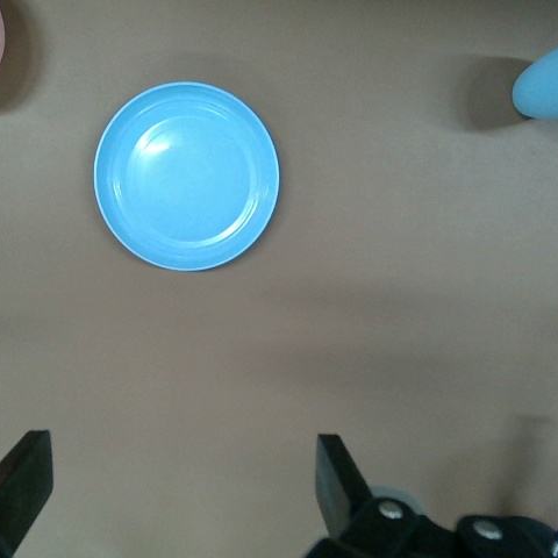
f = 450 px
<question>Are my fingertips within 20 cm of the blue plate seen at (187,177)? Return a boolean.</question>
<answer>False</answer>
